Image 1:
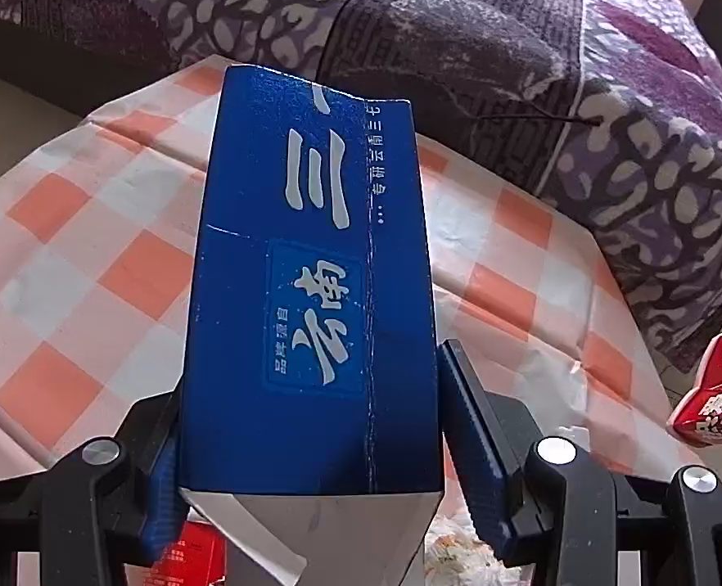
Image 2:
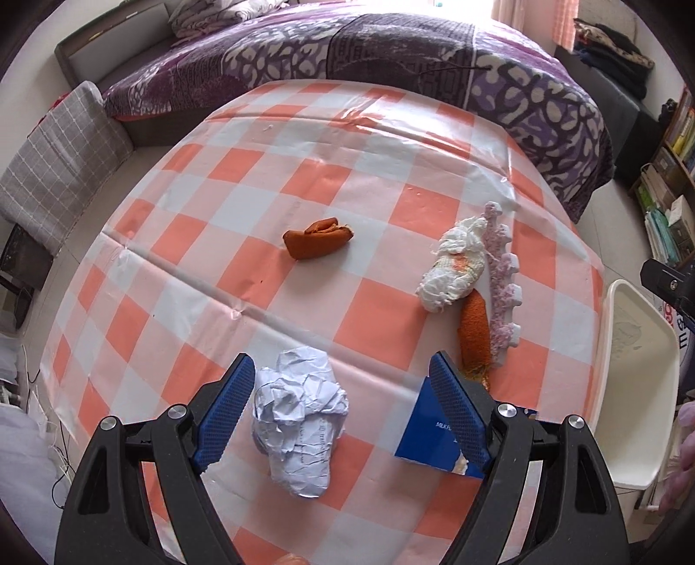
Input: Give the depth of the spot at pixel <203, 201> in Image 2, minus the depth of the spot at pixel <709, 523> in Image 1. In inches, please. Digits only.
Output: 7.9
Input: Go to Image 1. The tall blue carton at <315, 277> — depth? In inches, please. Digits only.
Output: 4.2
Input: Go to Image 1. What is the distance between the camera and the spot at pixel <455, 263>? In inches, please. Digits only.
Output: 14.8
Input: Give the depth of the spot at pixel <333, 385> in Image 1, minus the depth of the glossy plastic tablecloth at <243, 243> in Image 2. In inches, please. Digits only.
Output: -5.0
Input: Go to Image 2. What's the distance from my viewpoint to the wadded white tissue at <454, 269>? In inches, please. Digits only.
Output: 6.8
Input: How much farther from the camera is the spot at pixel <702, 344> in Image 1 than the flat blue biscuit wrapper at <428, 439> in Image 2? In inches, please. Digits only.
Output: 14.7
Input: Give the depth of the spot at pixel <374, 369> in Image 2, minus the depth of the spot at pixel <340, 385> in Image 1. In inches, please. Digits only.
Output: 2.9
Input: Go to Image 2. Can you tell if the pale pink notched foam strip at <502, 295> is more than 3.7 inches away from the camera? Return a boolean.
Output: true
